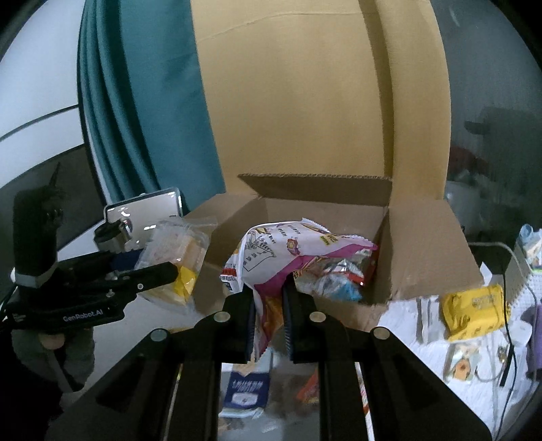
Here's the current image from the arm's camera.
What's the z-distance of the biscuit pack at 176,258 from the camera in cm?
17.4 cm.
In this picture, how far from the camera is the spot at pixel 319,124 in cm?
32.6 cm.
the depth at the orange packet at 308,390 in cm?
16.4 cm.
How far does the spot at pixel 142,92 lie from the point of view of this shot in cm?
36.3 cm.
